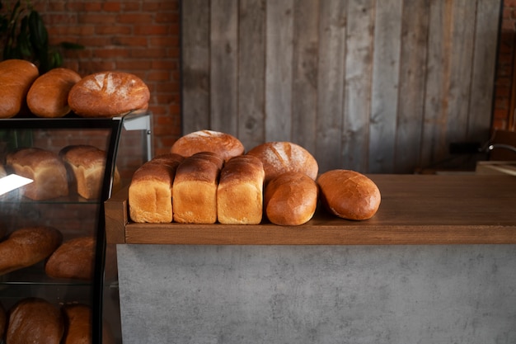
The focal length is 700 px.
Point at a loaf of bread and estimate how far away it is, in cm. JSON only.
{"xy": [108, 95], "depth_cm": 198.4}
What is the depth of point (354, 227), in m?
1.72
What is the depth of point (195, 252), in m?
1.78
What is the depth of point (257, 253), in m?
1.78
